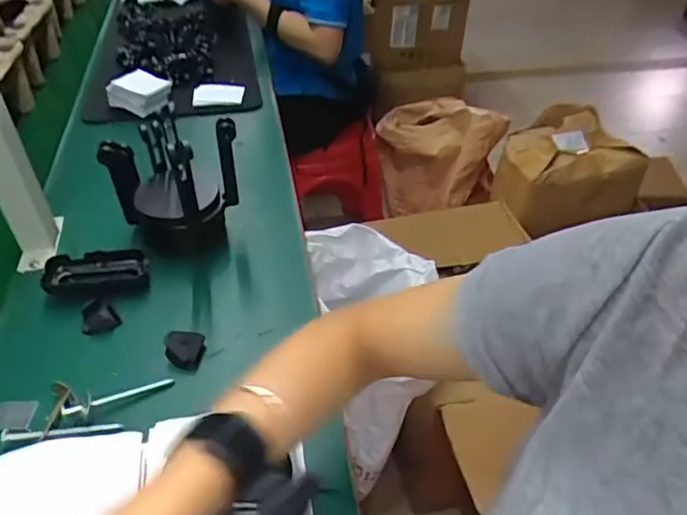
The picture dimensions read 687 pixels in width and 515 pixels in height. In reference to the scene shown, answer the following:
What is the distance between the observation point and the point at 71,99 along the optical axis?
3.512 ft

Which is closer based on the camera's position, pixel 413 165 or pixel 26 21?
pixel 26 21

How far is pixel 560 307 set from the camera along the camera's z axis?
0.893 ft

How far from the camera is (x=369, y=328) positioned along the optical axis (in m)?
0.406

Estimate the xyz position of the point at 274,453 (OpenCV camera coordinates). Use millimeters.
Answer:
(-43, 123, 355)

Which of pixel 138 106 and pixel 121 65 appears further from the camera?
pixel 121 65

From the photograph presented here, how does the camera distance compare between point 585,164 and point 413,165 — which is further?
point 413,165

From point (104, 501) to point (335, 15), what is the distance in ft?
3.878

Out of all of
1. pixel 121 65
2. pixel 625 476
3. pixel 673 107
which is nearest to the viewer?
pixel 625 476

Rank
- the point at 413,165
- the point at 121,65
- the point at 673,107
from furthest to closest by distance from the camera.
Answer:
the point at 673,107 → the point at 413,165 → the point at 121,65

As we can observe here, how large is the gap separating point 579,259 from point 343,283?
0.899 m

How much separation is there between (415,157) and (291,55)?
1.739 feet

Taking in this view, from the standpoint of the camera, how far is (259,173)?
0.820m

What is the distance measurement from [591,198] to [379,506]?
83.4 cm

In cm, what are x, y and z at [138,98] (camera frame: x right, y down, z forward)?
(-32.4, -25.1, 89.5)

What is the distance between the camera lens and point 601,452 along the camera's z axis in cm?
24.7

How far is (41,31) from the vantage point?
105.1 centimetres

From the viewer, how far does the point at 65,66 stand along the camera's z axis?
111.3 cm

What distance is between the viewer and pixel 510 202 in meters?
1.264

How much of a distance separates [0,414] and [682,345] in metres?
0.551

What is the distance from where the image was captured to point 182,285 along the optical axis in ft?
2.114

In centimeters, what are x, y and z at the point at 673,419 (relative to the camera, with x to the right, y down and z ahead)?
(13.1, 6.4, 22.5)

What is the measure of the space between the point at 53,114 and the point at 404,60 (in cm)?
139.7
